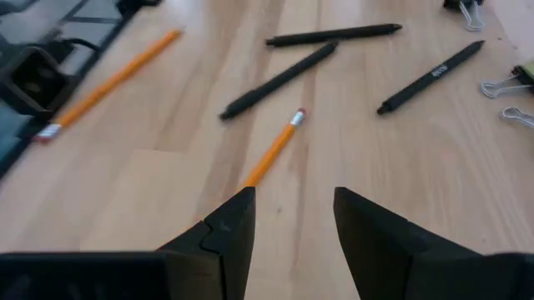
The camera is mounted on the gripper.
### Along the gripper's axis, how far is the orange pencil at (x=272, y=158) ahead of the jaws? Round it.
about 0.09 metres

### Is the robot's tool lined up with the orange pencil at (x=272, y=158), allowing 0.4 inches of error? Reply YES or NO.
NO

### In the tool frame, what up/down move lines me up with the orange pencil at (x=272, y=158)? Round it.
down: 0.02 metres

